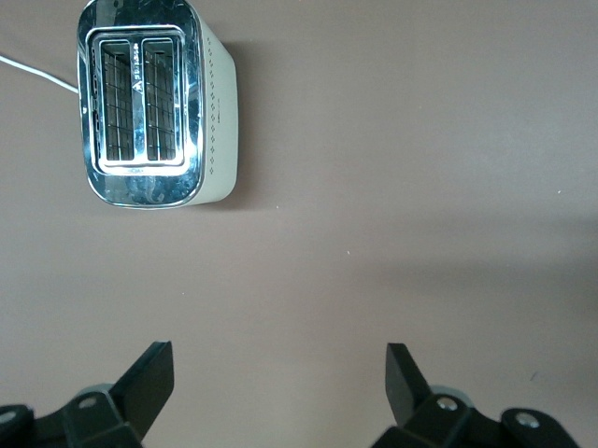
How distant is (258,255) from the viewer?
616 millimetres

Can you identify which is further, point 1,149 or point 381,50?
point 1,149

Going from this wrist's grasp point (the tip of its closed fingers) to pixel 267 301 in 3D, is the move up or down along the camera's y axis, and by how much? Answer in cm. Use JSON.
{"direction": "down", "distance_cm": 6.5}

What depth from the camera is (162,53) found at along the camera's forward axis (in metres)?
0.447

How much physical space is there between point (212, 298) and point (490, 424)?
571 mm

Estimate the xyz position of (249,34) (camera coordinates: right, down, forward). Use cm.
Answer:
(-8.4, -31.3, 58.0)

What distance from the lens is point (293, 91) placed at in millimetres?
584

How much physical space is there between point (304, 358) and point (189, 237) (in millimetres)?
289

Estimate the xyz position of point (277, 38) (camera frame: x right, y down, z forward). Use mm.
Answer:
(-38, -304, 578)

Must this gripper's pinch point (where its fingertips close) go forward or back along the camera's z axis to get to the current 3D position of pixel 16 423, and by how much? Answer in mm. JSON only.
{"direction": "back", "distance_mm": 67}

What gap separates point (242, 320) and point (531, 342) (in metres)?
0.485

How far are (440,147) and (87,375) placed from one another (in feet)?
2.442

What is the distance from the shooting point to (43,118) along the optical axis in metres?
0.622

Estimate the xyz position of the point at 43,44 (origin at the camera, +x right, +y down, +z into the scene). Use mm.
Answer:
(-437, -311, 607)

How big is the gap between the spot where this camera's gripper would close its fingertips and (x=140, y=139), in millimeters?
382

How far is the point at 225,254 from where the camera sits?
24.44 inches

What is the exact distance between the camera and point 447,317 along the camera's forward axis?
23.64 inches

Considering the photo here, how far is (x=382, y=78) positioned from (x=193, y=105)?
307 millimetres

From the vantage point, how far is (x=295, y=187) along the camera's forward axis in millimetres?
599

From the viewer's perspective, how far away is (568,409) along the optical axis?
599 mm

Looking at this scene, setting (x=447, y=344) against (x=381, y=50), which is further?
(x=447, y=344)

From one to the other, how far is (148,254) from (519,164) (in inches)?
24.95

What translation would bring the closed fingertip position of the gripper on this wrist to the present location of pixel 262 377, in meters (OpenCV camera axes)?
(-0.060, 0.202, 0.474)

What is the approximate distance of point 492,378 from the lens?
0.604 meters

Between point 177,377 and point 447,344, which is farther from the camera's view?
point 177,377
